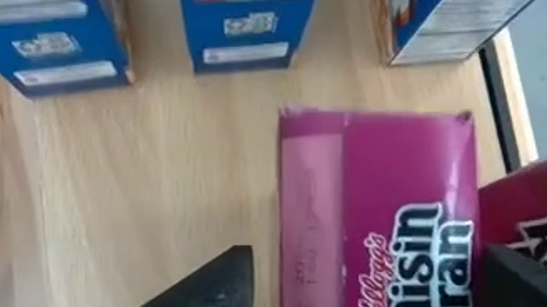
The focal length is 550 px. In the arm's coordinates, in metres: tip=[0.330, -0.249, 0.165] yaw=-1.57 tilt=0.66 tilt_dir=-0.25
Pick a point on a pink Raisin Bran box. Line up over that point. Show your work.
Pink Raisin Bran box: pixel (381, 286)
Going straight down, the gripper lands at: (380, 274)
Offset right in the picture ~ -0.002 m
Offset up in the picture ~ -0.003 m
Picture right, in the arm's axes = (cos(yaw), sin(yaw)) = (cos(-1.57), sin(-1.57)) = (0.001, -1.000)
Picture up, in the arm's axes = (-sin(yaw), cos(yaw)) = (1.000, 0.001)
Move = offset right * picture right + offset up * picture up = -0.002 * (0.001, -1.000) + (-0.003) * (1.000, 0.001) = (-0.003, 0.002) m
New position = tip + move = (0.330, -0.249) + (-0.003, 0.002) = (0.327, -0.247) m
Distance to move = sqrt((-0.003)**2 + 0.002**2) = 0.004 m
Already lined up (within 0.02 m)? 0.004 < 0.02, so yes
